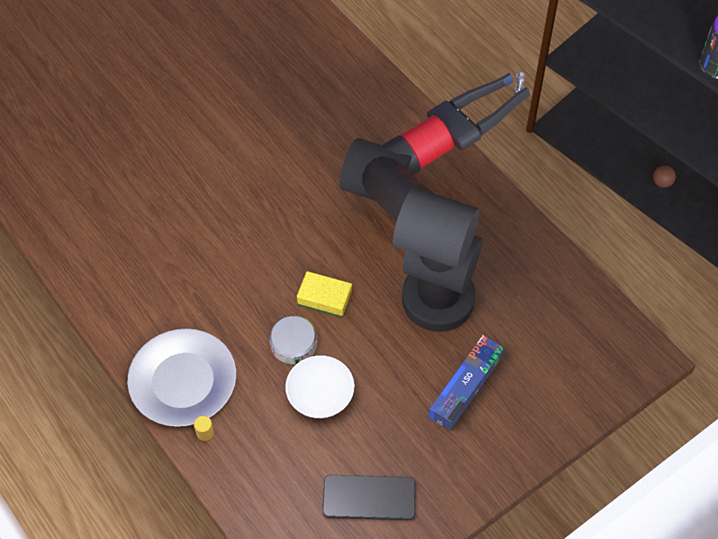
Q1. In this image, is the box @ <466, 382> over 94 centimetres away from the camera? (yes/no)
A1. yes

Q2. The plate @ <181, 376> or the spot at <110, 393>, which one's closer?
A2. the plate @ <181, 376>

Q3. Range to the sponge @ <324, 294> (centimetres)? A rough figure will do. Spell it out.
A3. two hundred twenty-six centimetres

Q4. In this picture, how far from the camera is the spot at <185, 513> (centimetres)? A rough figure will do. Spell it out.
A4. two hundred eighty centimetres

